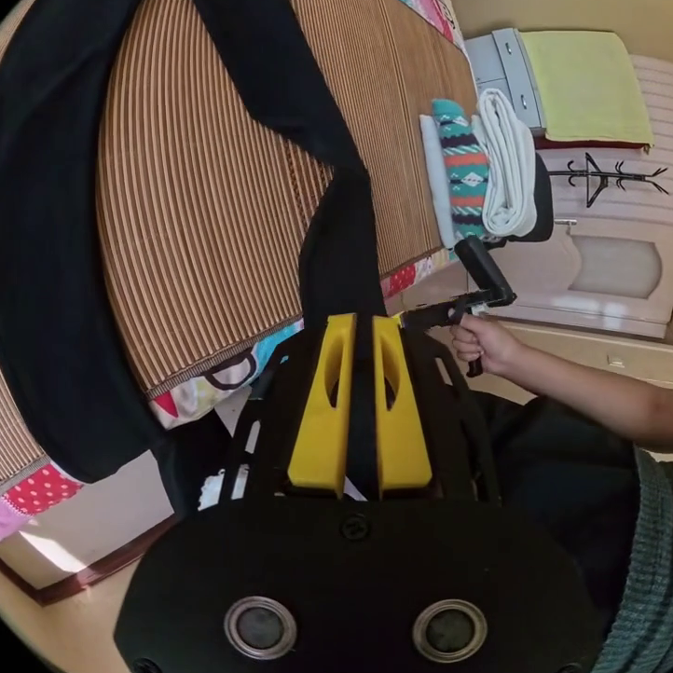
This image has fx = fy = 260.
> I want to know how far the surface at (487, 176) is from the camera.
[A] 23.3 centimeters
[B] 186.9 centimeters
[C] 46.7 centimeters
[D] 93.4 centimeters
C
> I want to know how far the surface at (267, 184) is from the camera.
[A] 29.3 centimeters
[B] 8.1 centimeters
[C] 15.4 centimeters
A
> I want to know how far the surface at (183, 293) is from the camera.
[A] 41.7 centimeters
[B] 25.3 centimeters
B
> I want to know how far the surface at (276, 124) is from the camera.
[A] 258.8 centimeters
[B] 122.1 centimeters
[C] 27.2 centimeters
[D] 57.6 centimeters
C
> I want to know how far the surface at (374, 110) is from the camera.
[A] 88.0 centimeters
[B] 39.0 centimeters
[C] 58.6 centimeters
B
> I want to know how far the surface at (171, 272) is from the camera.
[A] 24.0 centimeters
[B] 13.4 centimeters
A
